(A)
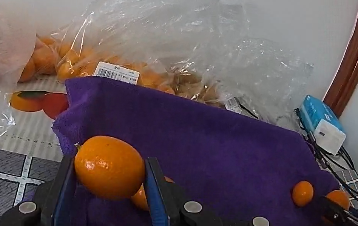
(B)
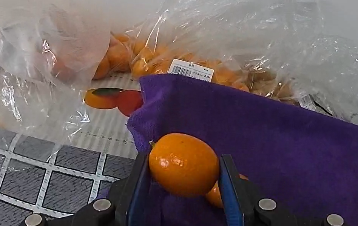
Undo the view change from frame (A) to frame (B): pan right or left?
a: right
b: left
a
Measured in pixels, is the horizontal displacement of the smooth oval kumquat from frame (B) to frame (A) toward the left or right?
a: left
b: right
a
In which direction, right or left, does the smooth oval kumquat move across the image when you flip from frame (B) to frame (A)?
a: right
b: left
b
